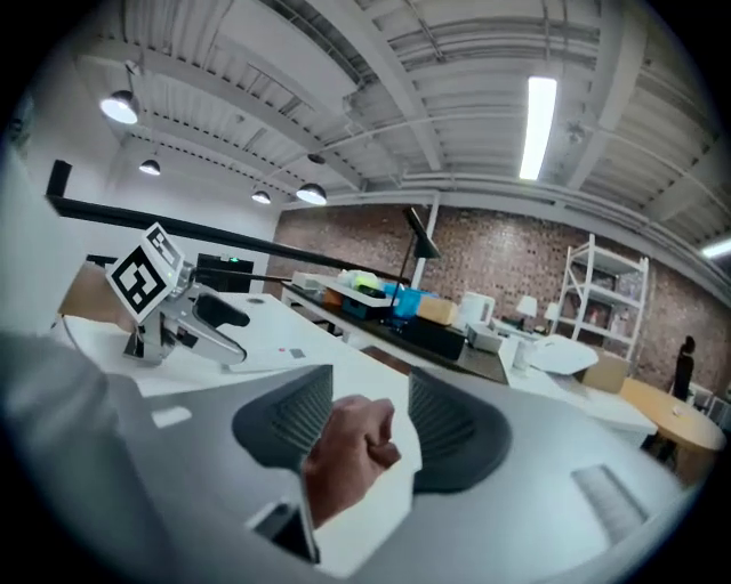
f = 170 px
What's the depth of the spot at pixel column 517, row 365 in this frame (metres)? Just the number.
0.430
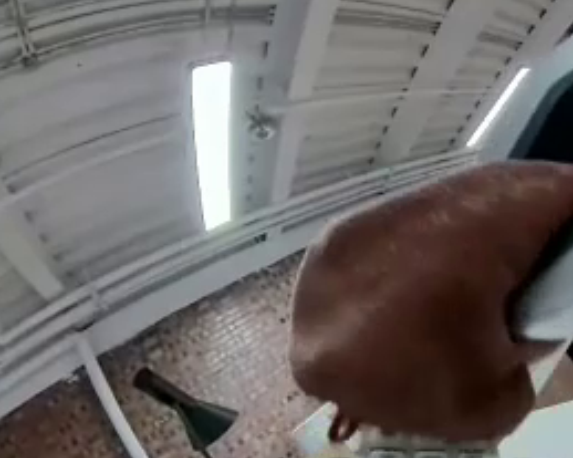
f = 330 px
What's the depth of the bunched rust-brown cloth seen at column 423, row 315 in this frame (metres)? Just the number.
0.088
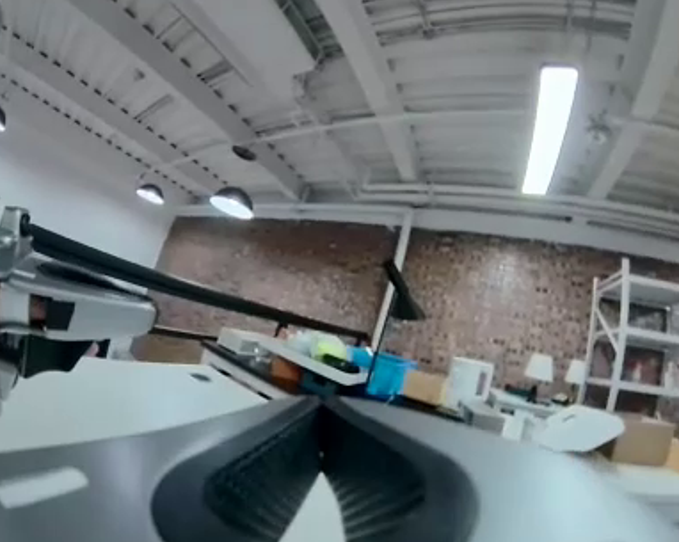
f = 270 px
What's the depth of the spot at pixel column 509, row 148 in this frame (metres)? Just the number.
2.231
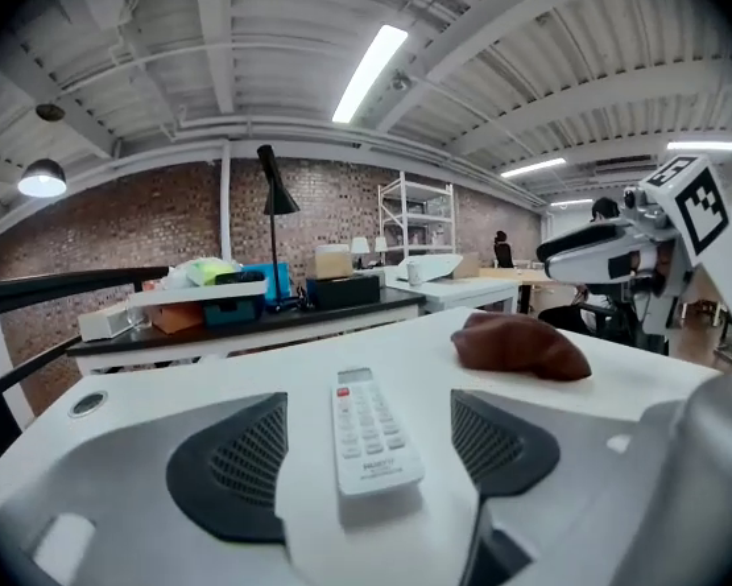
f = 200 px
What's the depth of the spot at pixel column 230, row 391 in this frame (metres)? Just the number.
0.186
